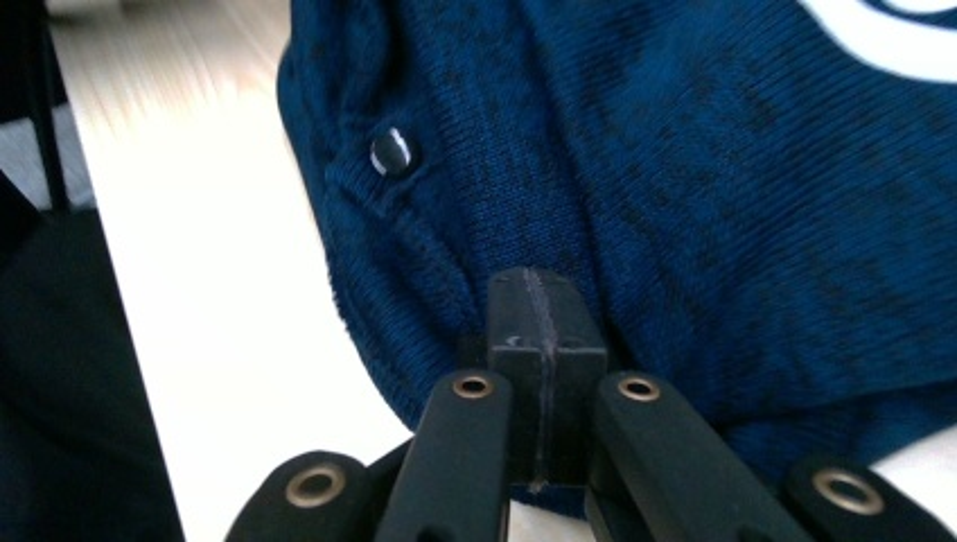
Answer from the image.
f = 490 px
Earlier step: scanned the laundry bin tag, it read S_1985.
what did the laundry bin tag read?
The laundry bin tag read S_1985.

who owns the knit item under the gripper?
I can't tell who owns it from the photo.

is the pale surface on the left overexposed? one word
Yes

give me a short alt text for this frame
A black gripper over a piece of blue knit fabric on a pale surface.

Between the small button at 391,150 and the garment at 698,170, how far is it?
About 8.6 centimetres.

